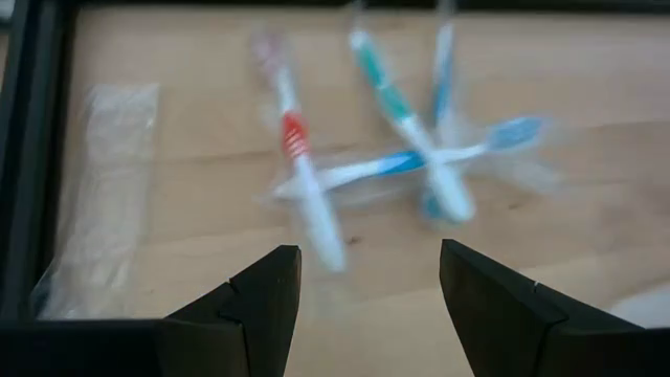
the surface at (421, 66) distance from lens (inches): 10
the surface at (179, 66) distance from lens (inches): 9
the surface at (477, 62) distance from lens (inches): 10
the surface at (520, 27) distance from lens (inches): 11
